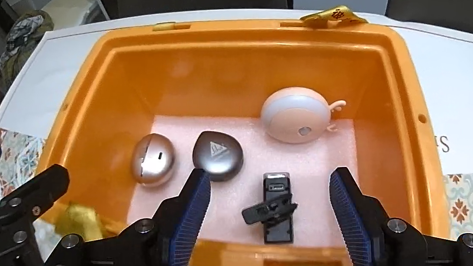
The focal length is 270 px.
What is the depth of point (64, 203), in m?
0.157
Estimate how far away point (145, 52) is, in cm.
23.7
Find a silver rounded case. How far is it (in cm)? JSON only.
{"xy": [152, 160], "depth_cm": 26.5}
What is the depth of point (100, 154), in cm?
21.8
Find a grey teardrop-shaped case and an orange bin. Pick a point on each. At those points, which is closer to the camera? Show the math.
Grey teardrop-shaped case: pixel (218, 156), depth ≈ 27.0 cm
Orange bin: pixel (416, 85), depth ≈ 17.6 cm
Compare the depths: 17.6 < 27.0
Answer: orange bin
